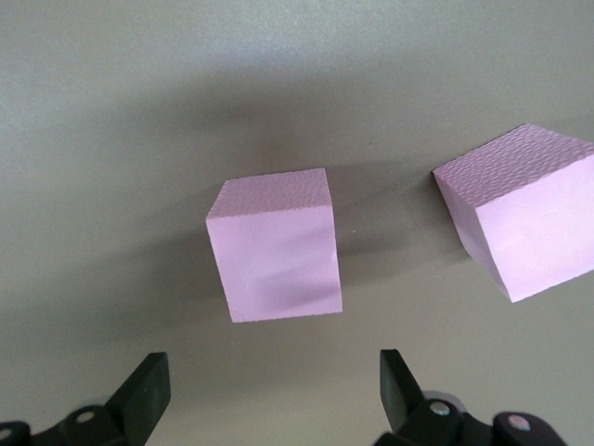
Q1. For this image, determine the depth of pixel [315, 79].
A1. I'd estimate 194 mm.

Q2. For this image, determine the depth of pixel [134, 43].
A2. I'd estimate 185 mm.

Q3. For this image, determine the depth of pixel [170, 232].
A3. I'd estimate 232 mm.

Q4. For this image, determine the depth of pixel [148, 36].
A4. I'd estimate 184 mm.

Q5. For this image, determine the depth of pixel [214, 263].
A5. I'd estimate 242 mm.

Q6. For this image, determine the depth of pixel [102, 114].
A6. I'd estimate 200 mm.

